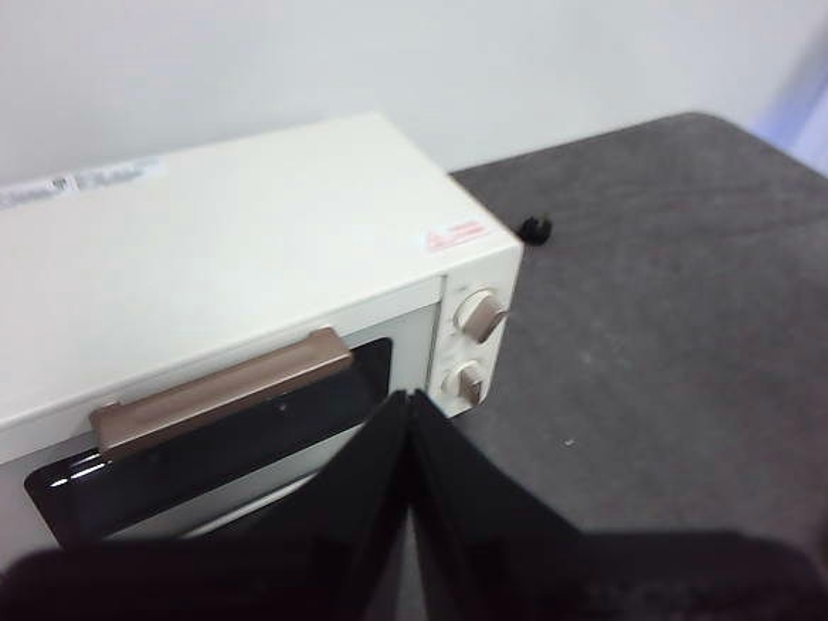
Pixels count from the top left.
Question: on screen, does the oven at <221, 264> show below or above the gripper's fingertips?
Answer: above

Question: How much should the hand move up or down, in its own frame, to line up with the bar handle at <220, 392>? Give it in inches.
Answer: 4 down

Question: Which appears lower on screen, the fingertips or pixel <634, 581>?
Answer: pixel <634, 581>

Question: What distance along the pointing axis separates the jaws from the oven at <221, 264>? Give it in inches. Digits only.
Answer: 11

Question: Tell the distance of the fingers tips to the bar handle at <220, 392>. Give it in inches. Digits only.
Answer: 9

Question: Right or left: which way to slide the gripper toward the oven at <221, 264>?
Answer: left

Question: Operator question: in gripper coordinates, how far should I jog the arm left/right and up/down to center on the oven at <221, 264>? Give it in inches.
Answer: 5 left, 2 down

